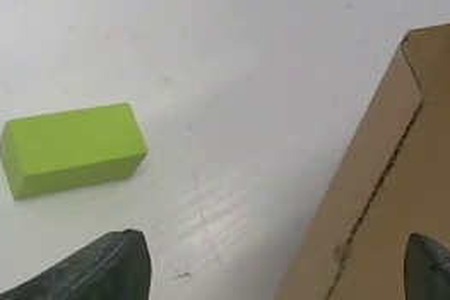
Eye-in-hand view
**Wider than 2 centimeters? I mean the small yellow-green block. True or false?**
true

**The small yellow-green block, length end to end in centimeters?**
approx. 5.3 centimeters

